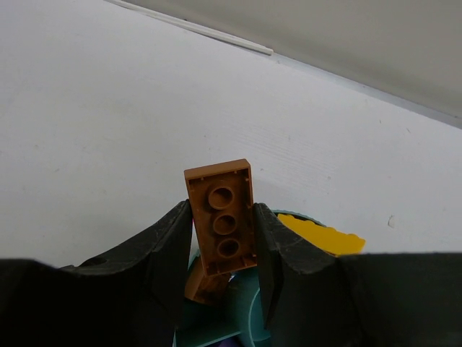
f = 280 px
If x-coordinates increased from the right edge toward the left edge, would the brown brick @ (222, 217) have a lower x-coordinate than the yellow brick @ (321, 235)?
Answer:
no
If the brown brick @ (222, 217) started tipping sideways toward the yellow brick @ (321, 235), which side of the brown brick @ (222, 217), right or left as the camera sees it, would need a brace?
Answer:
right
